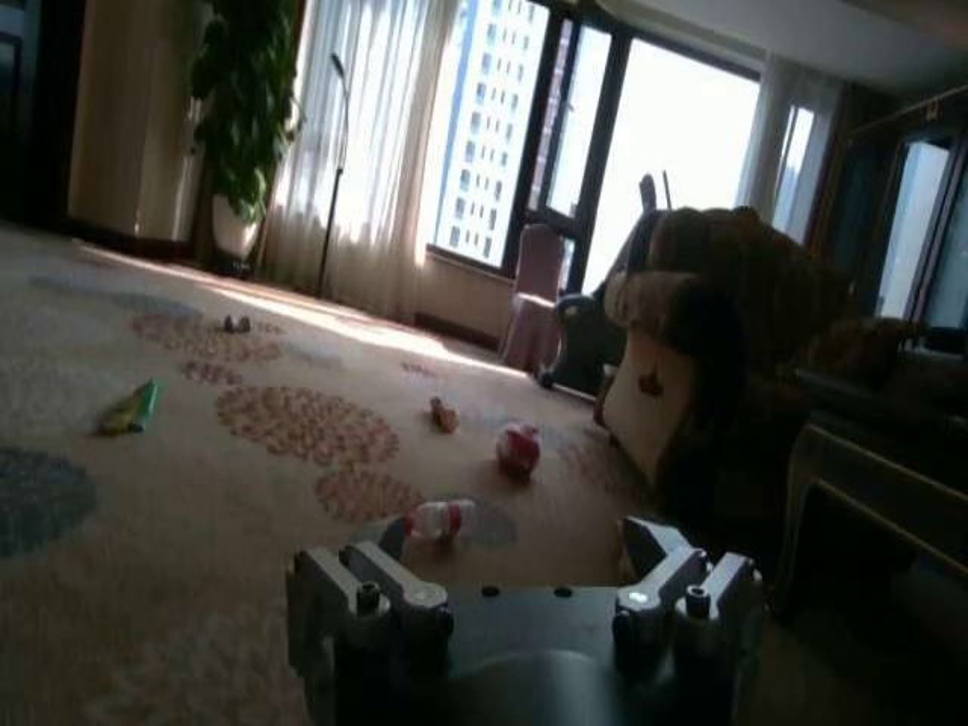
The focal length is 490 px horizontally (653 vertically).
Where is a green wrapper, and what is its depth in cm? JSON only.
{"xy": [129, 409], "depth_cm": 120.4}
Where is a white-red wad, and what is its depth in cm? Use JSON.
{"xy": [518, 448], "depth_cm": 165.3}
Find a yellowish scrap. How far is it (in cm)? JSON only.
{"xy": [442, 413], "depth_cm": 189.3}
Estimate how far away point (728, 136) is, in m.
4.25
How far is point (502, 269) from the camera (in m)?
4.34
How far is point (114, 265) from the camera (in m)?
2.68
